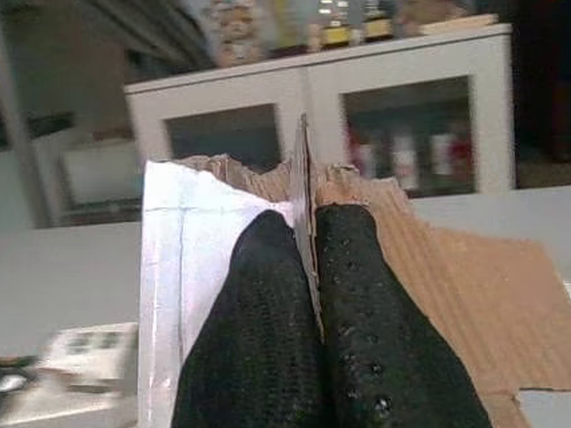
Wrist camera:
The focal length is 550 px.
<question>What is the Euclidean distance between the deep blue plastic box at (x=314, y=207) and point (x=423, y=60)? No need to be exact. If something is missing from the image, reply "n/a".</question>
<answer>n/a</answer>
